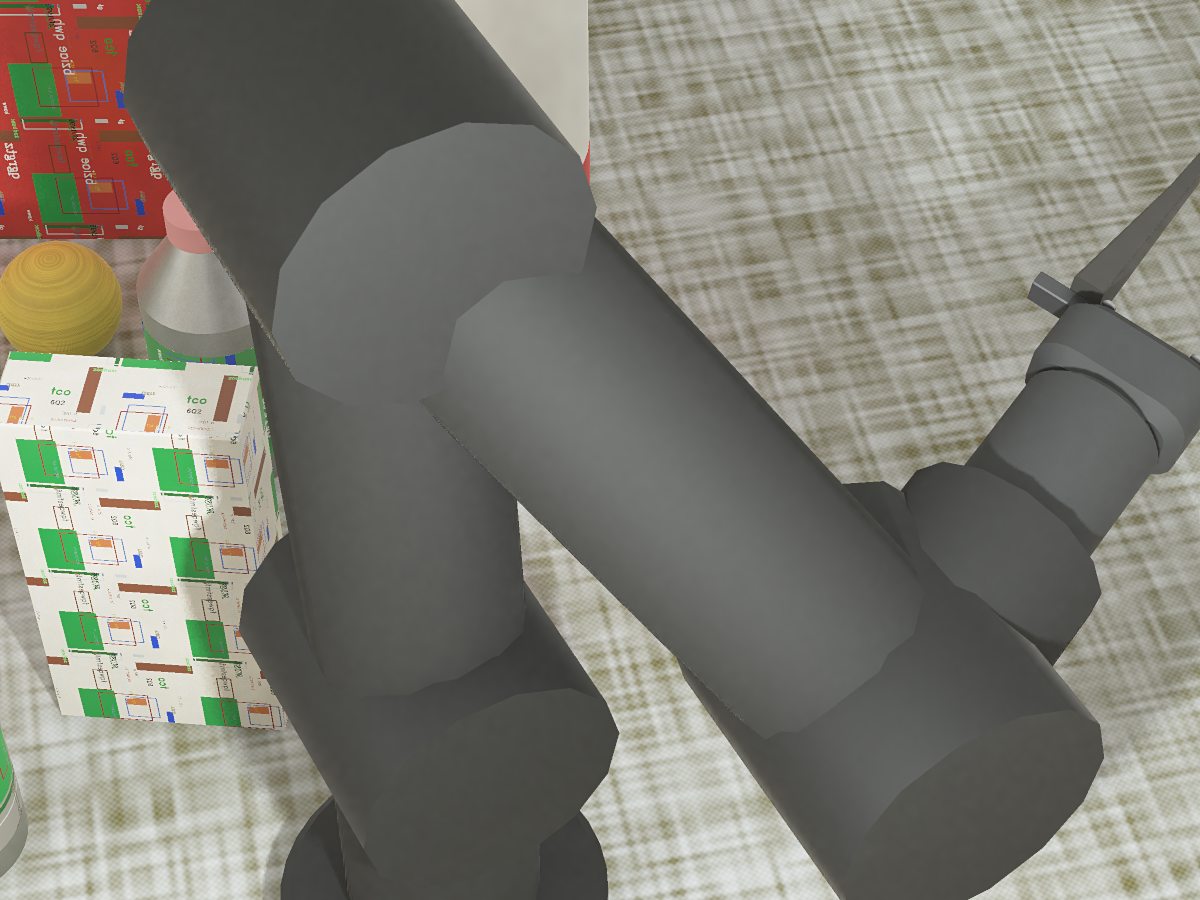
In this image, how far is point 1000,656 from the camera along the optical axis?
0.796m

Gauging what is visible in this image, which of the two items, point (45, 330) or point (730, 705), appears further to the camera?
point (45, 330)

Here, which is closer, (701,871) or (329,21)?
(329,21)

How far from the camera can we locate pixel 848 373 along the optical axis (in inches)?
48.31

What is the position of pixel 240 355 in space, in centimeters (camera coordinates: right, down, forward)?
(-15.1, -4.0, 112.2)

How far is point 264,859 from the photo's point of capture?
1.054 meters

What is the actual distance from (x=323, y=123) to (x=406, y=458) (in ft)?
0.426

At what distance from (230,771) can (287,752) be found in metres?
0.024

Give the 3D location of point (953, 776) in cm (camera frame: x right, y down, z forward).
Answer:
(10.3, 9.5, 78.0)

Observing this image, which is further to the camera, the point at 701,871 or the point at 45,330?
the point at 45,330

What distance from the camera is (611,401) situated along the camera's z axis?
0.736 m

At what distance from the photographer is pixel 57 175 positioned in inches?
49.50

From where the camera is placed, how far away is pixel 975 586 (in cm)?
81.8

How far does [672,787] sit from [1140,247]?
30.5 centimetres

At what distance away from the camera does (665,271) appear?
1272 mm

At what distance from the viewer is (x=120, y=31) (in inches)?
46.95

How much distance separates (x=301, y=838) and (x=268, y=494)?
132mm
